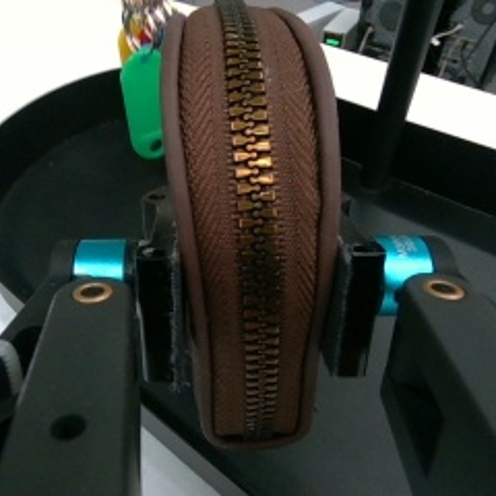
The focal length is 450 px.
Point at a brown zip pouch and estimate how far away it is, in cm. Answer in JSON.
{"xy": [246, 91], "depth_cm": 7.7}
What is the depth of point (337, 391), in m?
0.142
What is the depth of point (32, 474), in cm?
4.3
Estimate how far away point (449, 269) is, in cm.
8.5
